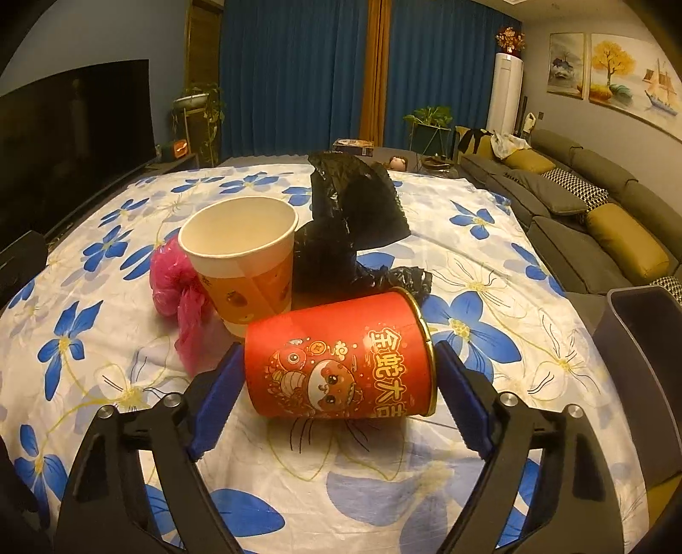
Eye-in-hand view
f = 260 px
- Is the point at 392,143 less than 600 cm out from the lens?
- Yes
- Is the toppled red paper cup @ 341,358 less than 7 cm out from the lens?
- No
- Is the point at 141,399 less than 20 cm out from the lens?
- Yes
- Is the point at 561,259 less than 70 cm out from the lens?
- No
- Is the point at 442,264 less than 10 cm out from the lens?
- No
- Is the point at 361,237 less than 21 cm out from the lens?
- Yes
